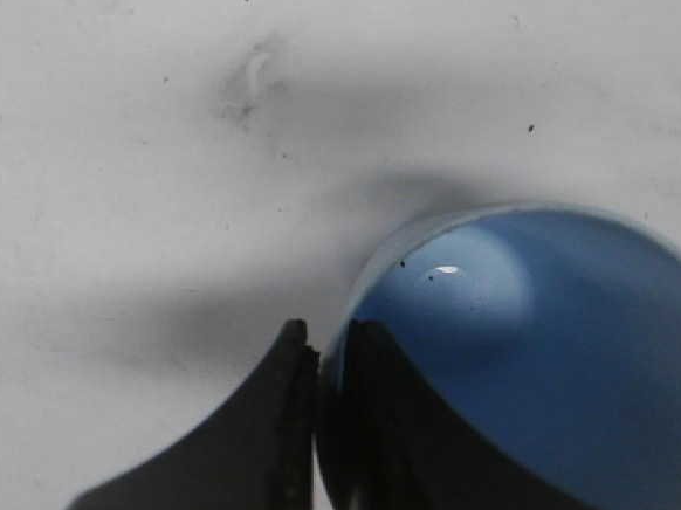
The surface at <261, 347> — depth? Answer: Along the camera's viewing axis, the surface at <261, 347> is 18cm out.
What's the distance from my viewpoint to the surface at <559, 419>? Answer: The surface at <559, 419> sits 16cm from the camera.
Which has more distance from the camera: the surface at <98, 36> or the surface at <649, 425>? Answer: Of the pair the surface at <649, 425> and the surface at <98, 36>, the one farther out is the surface at <98, 36>.
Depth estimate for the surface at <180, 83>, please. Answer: The surface at <180, 83> is at a depth of 17cm.
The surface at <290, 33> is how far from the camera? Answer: The z-distance from the camera to the surface at <290, 33> is 17cm.
